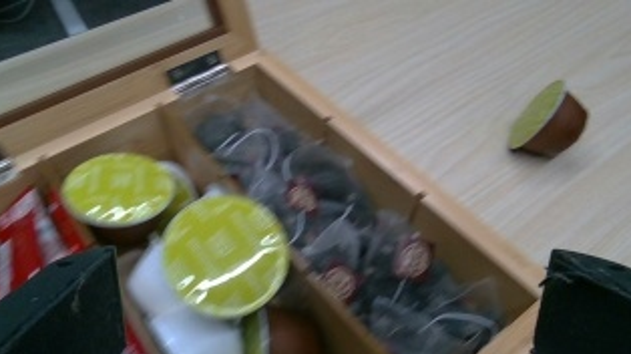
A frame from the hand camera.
Would you say the yellow-green foil lid at (119, 186) is wider than 9.2 cm? Format: JSON
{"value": false}

Find the depth of the wooden box. Report lengths in centimetres. A rough figure will do. Format: JSON
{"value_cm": 25}

